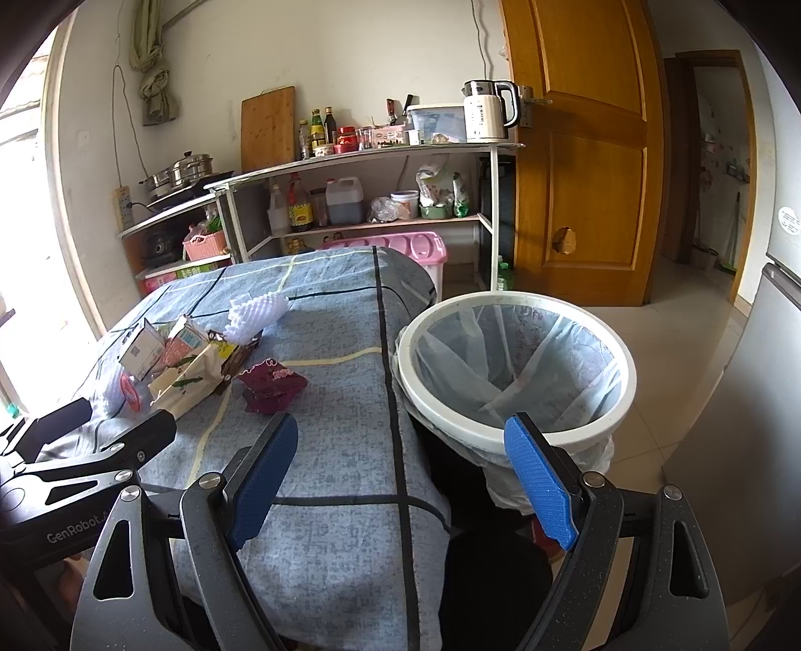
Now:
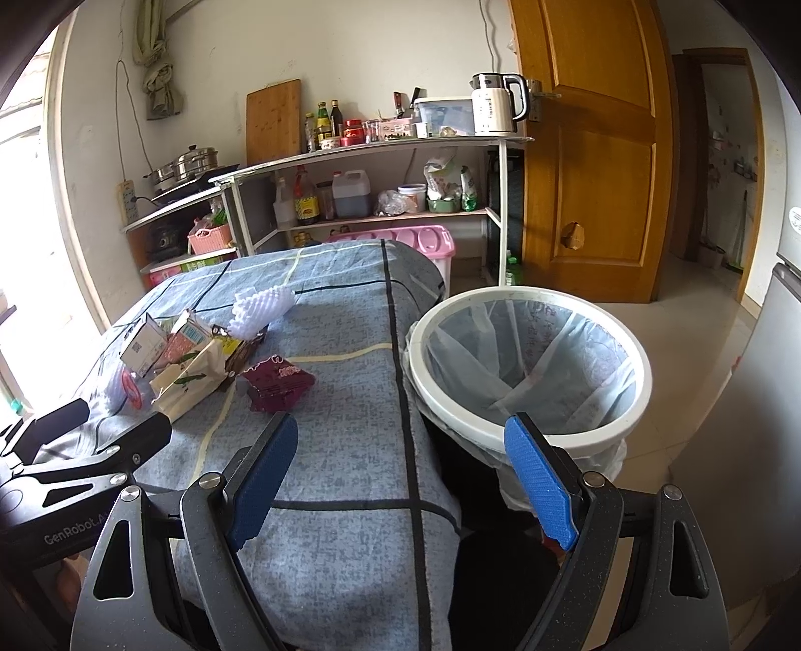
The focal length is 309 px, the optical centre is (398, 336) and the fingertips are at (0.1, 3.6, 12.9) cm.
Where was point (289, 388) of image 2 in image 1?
[282, 390]
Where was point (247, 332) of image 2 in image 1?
[242, 337]
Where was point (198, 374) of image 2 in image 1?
[195, 377]
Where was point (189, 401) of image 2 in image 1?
[187, 403]
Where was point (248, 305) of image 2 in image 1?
[243, 311]
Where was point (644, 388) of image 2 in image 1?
[628, 388]
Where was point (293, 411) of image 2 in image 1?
[289, 412]
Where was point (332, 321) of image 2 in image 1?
[324, 327]
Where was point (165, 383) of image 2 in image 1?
[163, 386]
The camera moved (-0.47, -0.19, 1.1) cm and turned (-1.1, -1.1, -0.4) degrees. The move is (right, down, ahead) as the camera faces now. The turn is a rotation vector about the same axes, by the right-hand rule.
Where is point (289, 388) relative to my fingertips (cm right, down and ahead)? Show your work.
Match in image 1: (282, 390)
Lens distortion: small
Corrected for the turn = (282, 390) rotated by (1.1, 1.1, 0.4) degrees = (289, 383)
Shift in y = 383 - 388 = -5 px, too small to triangulate
Depth by eye: about 21.3 cm
Right of the camera: about -7.9 cm
Down from the camera: about 3.8 cm
Offset = (right, down, depth) - fingertips = (-7.9, 3.8, 21.3) - (0.1, 3.6, 12.9) = (-8.0, 0.2, 8.4) cm
Between the fingers? no
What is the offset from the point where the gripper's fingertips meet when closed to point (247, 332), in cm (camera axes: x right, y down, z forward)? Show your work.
Match in image 1: (242, 337)
Lens distortion: small
Corrected for the turn = (242, 337) rotated by (1.1, 1.1, 0.4) degrees = (249, 330)
Shift in x = 249 - 247 = 2 px, too small to triangulate
Depth by eye: about 28.4 cm
Right of the camera: about -15.2 cm
Down from the camera: about -0.4 cm
Offset = (right, down, depth) - fingertips = (-15.2, -0.4, 28.4) - (0.1, 3.6, 12.9) = (-15.3, -4.0, 15.5) cm
Between the fingers? no
